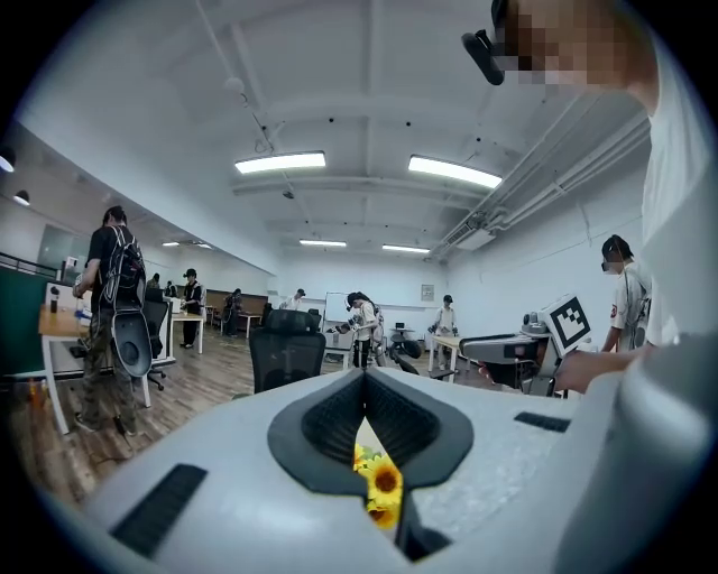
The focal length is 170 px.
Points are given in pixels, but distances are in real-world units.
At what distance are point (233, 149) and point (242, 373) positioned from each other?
3.91m

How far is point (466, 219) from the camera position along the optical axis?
113.55 inches

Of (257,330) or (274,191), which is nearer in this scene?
(257,330)

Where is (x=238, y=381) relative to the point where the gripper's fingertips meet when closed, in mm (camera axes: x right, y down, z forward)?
(-1850, 1410, 1907)

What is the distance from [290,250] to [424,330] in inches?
213.67

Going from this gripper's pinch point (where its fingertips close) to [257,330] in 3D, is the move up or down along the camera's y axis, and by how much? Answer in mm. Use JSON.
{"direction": "down", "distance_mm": 248}

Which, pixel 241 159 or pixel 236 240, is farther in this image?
pixel 236 240

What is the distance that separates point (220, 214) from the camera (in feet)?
9.26

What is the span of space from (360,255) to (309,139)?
3.89 metres

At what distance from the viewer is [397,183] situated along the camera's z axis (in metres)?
2.85

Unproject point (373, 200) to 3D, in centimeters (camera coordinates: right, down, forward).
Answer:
(26.6, -188.3, 353.1)

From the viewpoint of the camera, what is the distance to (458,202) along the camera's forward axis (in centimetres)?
294.9

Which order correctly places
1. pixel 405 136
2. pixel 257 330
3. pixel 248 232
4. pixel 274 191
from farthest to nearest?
1. pixel 248 232
2. pixel 274 191
3. pixel 405 136
4. pixel 257 330

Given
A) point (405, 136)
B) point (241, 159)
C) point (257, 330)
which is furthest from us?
point (241, 159)

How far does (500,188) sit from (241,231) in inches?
225.30

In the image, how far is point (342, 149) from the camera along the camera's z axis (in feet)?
7.78

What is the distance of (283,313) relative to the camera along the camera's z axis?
1109 mm

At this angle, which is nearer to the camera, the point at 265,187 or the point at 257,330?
the point at 257,330

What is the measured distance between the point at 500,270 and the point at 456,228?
141.8 cm

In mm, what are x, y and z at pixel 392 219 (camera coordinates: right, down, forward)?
(798, -1689, 4162)

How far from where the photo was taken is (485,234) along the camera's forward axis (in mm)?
3092

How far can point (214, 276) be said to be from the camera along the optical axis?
5.30m

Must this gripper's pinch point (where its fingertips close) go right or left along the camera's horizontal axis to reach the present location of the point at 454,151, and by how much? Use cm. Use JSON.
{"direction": "right", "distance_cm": 151.7}

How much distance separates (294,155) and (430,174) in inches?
93.44

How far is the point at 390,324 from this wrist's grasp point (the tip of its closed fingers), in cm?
556.9

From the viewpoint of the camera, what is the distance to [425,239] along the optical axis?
4810 millimetres

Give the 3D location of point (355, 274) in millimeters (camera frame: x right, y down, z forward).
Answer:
(-199, -354, 5627)
